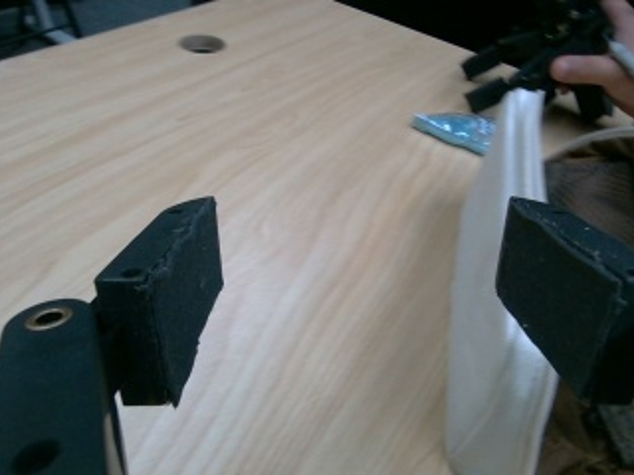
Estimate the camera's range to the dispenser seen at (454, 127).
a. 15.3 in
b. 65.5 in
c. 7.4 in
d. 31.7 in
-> a
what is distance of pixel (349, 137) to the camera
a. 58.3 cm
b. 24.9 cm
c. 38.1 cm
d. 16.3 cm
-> c
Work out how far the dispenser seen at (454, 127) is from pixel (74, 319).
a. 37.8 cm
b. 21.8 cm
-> a
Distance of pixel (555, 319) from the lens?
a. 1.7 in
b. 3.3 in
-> b
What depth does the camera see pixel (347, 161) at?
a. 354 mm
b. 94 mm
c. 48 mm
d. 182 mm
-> a
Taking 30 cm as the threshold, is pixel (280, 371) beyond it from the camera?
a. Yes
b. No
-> b
